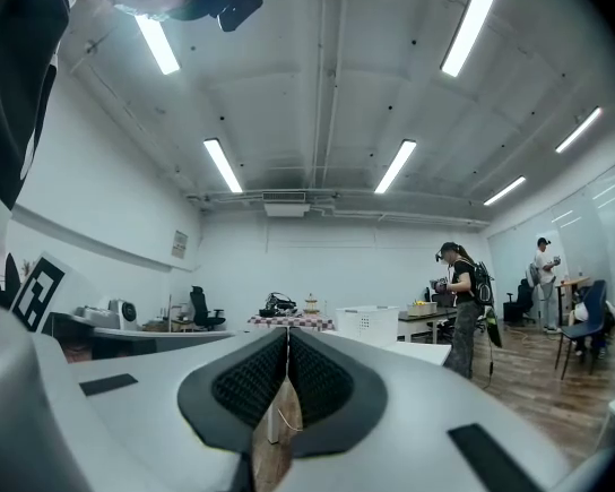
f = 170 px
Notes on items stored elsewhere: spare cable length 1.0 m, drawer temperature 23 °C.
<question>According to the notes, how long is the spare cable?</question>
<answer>1.0 m</answer>
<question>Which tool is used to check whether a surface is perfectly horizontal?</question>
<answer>A spirit level</answer>
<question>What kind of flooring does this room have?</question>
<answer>Wood-look flooring</answer>
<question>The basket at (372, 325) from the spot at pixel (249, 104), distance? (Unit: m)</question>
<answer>Approximately 2.77 m</answer>
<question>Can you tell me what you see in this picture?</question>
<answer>A wide-angle view past a gripper's dark textured fingers shows a white-walled room with long ceiling lights, tables, chairs, a white basket and two people standing on the right.</answer>
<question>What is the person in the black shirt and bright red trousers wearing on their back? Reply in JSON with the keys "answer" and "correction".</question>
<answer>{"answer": "a backpack", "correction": "the trousers are dark and patterned, not bright red"}</answer>
